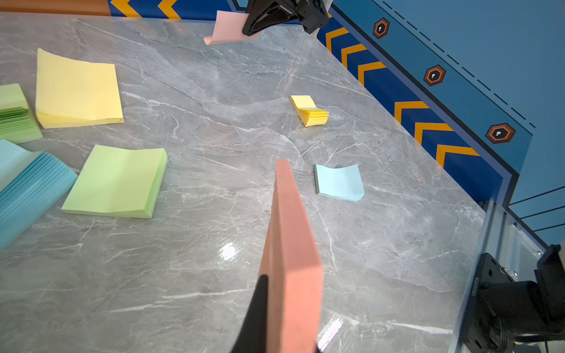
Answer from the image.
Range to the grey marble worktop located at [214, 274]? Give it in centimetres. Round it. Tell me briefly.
The grey marble worktop located at [214, 274] sits 22 cm from the camera.
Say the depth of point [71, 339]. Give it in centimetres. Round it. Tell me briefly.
The distance from the camera to point [71, 339] is 16 cm.
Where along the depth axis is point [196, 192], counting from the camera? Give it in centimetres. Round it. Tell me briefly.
From the lens, point [196, 192] is about 25 cm away.
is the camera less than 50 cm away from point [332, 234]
Yes
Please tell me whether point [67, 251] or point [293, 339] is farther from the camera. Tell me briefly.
Depth comparison of point [67, 251] and point [293, 339]: the farther is point [67, 251].
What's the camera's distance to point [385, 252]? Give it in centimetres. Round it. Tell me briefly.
The depth of point [385, 252] is 31 cm.
